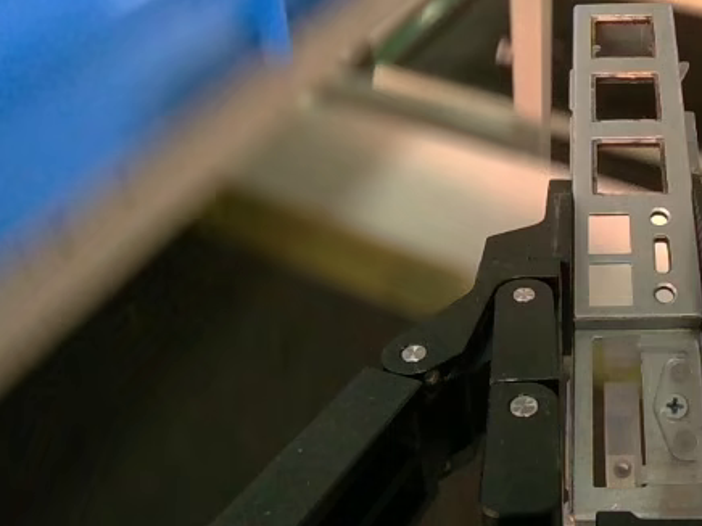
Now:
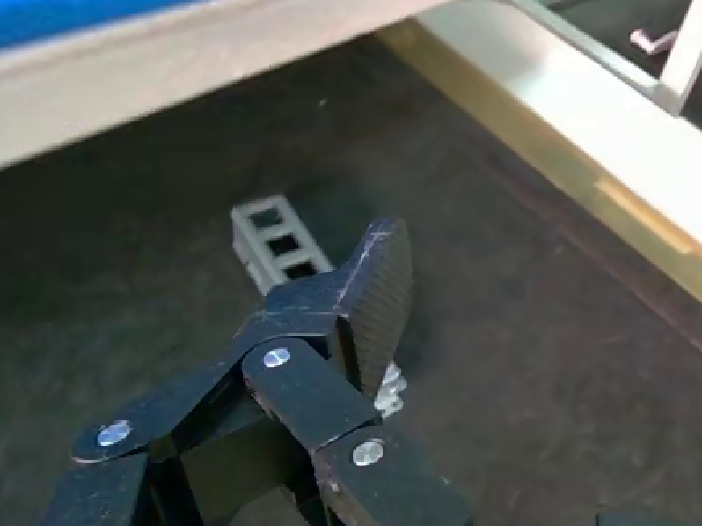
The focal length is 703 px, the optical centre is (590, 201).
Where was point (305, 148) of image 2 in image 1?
[133, 381]
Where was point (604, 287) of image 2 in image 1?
hidden
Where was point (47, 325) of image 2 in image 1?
out of view
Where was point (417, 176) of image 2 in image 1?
[266, 360]
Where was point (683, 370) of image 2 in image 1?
hidden
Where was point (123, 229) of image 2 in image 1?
out of view
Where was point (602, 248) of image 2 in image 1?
hidden
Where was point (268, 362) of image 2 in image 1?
on the gripper
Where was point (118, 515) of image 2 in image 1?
on the gripper
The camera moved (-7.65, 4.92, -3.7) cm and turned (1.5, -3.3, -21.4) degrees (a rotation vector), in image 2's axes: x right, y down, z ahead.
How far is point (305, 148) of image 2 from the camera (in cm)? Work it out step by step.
In image 1: (133, 381)
Lens distortion: small
With the camera's turn undone = (133, 381) rotated by (-1.5, 3.3, 21.4) degrees = (151, 227)
Parallax in x = 151 − 305 = -154 px
Pixels from centre = 151 − 590 = -439 px
Depth = (focal length × move right − pixels from centre × move ahead) ÷ parallax = (703 × (-7.65) − (-439) × (-3.7)) ÷ (-154) = (-5377.95 − 1624.3) ÷ (-154) = -7002.25 ÷ (-154) = 45.5 cm
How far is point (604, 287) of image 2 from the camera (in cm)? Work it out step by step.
In image 1: hidden, so can't triangulate
Depth ≈ 41.9 cm
